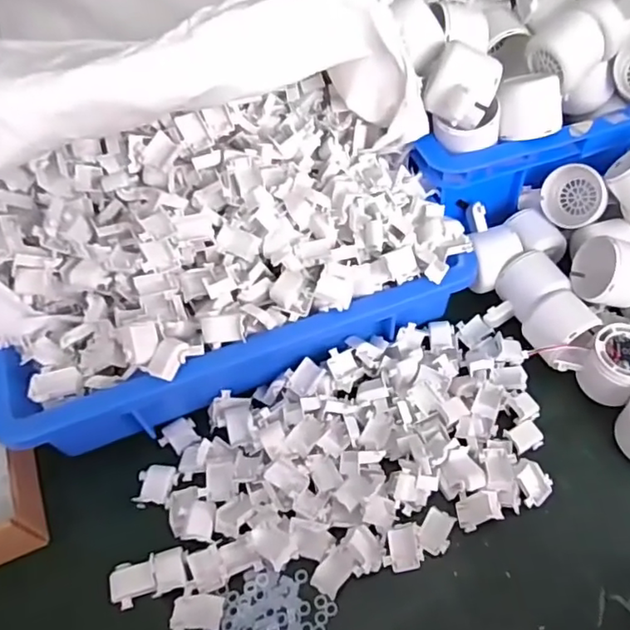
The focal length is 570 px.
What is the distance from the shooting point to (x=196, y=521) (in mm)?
436

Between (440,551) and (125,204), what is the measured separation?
35.8 cm

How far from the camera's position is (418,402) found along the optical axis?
1.511ft

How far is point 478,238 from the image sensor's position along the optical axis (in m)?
0.528

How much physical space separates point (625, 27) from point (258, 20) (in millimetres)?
331

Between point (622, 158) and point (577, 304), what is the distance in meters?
0.167

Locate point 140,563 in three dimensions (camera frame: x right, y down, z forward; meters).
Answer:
(-0.119, 0.176, 0.427)

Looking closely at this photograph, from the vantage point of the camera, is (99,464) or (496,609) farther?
(99,464)

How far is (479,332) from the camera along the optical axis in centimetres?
51.6

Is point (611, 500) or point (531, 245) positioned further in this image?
point (531, 245)

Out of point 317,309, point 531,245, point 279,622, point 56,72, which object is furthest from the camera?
point 531,245

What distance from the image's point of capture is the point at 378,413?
1.530 ft

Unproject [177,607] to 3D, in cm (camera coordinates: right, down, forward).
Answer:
(-9.0, 20.1, 40.8)

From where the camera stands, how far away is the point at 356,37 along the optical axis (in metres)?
0.391

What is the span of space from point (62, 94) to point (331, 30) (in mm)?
162

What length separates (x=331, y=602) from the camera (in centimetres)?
40.2

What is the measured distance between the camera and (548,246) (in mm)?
525

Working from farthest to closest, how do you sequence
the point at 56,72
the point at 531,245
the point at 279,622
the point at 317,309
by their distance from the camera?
the point at 531,245, the point at 317,309, the point at 279,622, the point at 56,72

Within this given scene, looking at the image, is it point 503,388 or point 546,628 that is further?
point 503,388

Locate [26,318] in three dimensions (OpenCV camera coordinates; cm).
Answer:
(-21.1, 0.4, 47.3)

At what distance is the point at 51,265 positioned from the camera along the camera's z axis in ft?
1.461

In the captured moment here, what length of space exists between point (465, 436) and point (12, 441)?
0.321 m

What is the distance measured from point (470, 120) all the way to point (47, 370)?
0.375 metres
